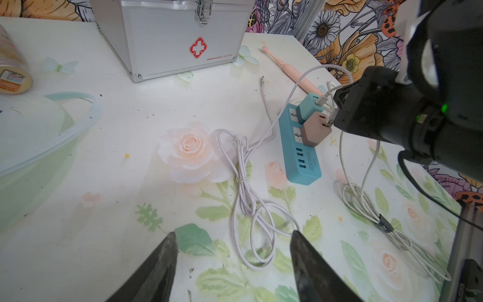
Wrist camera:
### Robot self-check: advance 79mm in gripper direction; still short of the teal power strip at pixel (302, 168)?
yes

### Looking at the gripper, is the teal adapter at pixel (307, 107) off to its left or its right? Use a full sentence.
Relative to the end effector, the teal adapter at pixel (307, 107) falls on the right.

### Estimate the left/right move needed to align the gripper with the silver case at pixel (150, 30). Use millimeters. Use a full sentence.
The horizontal offset in the image from the tool tip to the silver case at pixel (150, 30) is 129mm left.

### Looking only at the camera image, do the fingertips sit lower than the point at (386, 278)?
No.

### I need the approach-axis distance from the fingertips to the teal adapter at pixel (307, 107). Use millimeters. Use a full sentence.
The gripper's remaining advance to be level with the teal adapter at pixel (307, 107) is 260mm.

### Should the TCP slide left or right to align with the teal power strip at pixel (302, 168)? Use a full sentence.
Relative to my fingers, the teal power strip at pixel (302, 168) is on my right.

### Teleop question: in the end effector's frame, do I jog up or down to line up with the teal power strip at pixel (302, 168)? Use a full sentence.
In the tool frame, pointing straight at the teal power strip at pixel (302, 168) requires the gripper to move down.

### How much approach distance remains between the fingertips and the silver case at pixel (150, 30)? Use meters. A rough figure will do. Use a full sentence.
The forward offset of the silver case at pixel (150, 30) from the gripper's fingertips along the approach axis is 0.24m.

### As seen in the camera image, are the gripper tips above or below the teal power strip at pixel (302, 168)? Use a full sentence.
The gripper tips appear below the teal power strip at pixel (302, 168) in the camera image.

